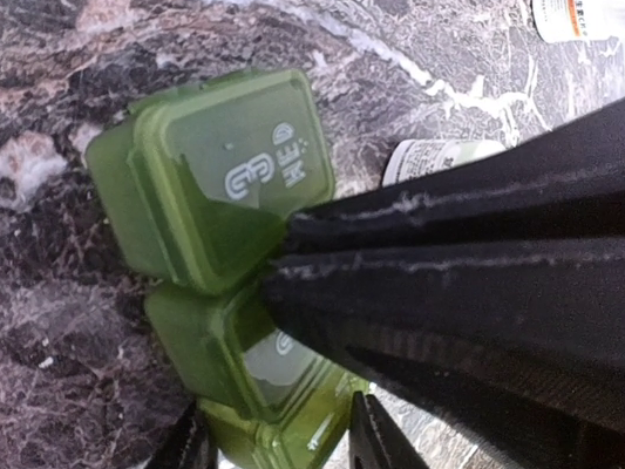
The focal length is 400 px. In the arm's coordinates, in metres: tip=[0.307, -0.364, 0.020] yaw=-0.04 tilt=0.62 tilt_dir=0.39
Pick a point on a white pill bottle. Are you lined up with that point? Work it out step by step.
White pill bottle: pixel (590, 9)
Spot straight below the gripper: (283, 415)
Gap right in the picture ≈ 0.177 m
Gap up in the picture ≈ 0.137 m
Picture right, in the arm's axes = (cos(yaw), sin(yaw)) = (cos(-0.04), sin(-0.04)) = (0.999, -0.040)
Picture up, in the arm's axes = (-sin(yaw), cos(yaw)) = (0.040, 0.999)
Move = gap right * picture right + gap up * picture up = 0.177 * (0.999, -0.040) + 0.137 * (0.040, 0.999) = (0.182, 0.130) m
Target = tip + move = (0.307, -0.364) + (0.182, 0.130) = (0.489, -0.234) m
Distance to move = sqrt(0.182^2 + 0.130^2) = 0.224 m
Lined up (within 0.02 m)? 0.224 >= 0.02, so no
